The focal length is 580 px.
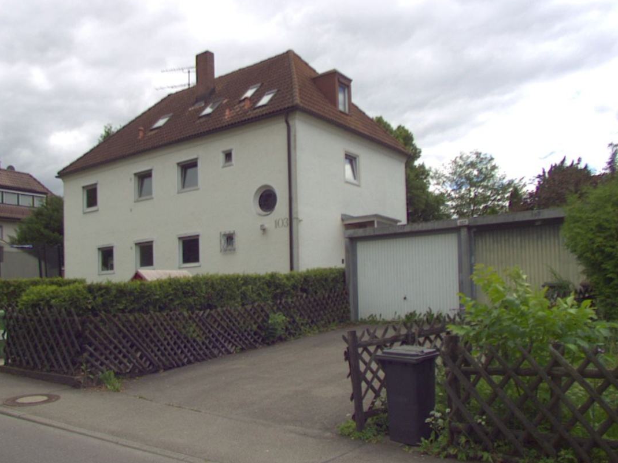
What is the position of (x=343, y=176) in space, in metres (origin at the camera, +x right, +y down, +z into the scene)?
(1.16, -1.90, 21.47)

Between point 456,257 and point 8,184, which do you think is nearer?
point 456,257

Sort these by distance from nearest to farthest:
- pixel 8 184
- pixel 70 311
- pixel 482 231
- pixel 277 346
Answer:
1. pixel 70 311
2. pixel 277 346
3. pixel 482 231
4. pixel 8 184

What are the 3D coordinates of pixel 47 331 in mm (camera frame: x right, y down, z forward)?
(-4525, 1678, 9407)

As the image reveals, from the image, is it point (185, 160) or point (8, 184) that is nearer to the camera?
point (185, 160)

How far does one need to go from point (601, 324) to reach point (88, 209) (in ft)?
79.1

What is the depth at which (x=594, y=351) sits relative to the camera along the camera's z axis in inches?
183

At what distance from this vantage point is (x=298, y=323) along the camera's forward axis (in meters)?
13.5

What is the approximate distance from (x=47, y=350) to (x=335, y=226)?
510 inches

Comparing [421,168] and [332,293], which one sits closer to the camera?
[332,293]

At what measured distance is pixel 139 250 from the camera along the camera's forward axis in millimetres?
23054

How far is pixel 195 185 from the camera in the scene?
24209mm

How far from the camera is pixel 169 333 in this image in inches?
396

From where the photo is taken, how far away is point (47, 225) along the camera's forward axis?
2989cm

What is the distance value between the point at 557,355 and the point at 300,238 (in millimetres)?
13784

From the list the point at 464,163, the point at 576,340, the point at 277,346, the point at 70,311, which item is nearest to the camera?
the point at 576,340

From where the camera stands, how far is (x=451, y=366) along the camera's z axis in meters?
5.78

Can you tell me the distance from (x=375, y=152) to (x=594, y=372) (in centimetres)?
1956

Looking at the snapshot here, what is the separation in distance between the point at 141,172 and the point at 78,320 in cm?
1508

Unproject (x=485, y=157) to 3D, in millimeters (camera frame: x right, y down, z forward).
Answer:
(15760, -6485, 56400)

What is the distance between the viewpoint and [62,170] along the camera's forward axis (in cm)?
2615

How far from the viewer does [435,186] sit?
189 feet

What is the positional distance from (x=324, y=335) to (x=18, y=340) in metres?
6.73
